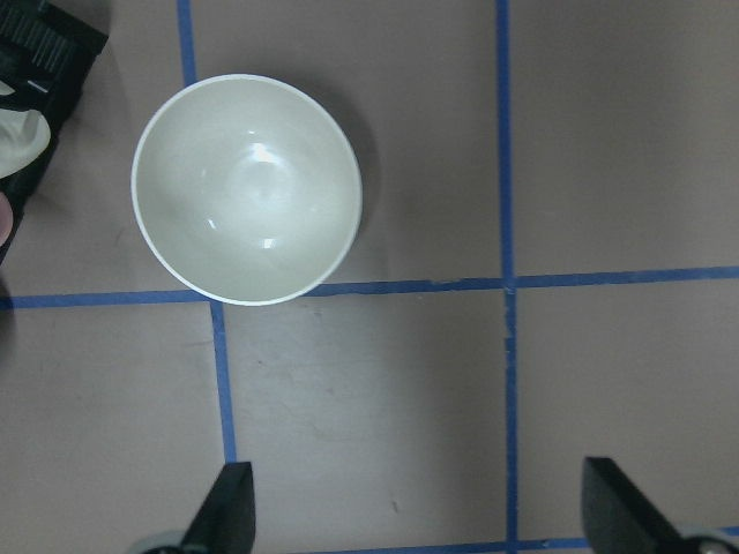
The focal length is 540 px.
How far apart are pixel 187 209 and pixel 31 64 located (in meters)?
0.15

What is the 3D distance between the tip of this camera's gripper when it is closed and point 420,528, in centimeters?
35.3

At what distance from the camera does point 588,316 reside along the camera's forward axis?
44.4cm

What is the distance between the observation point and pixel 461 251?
17.01 inches

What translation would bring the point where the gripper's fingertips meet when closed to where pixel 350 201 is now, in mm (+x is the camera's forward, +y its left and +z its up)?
(218, 28, 112)

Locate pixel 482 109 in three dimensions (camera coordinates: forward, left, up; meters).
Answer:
(0.414, -0.085, 0.132)

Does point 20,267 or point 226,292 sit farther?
point 20,267

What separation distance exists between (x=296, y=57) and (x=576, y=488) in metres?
0.43

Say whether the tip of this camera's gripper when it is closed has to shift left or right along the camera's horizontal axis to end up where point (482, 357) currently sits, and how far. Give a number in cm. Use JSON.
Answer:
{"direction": "right", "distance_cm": 7.9}

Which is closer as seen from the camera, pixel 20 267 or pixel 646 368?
pixel 20 267

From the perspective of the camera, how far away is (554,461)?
1.526ft

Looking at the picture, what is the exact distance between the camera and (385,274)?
1.426 feet

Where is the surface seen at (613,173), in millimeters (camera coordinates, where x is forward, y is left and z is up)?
(424, -191, 84)

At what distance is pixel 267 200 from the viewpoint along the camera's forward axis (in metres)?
0.42

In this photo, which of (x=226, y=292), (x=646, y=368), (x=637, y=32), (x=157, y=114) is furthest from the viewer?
(x=646, y=368)

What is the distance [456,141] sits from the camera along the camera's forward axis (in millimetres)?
417

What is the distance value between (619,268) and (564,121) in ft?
0.42

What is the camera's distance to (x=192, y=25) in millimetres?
399

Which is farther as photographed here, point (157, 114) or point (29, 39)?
point (29, 39)

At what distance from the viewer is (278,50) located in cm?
40.5

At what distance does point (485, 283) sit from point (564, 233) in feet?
0.24

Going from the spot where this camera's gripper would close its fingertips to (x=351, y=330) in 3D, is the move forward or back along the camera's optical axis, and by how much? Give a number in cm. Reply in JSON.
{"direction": "forward", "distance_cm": 28.1}

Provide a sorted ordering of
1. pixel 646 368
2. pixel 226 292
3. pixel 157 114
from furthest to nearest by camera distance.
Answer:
pixel 646 368 → pixel 226 292 → pixel 157 114

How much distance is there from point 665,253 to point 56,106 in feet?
1.58

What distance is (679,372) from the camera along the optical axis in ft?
1.49

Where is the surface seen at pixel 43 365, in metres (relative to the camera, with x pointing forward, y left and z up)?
(0.437, 0.269, -0.070)

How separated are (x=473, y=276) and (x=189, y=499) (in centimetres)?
30.8
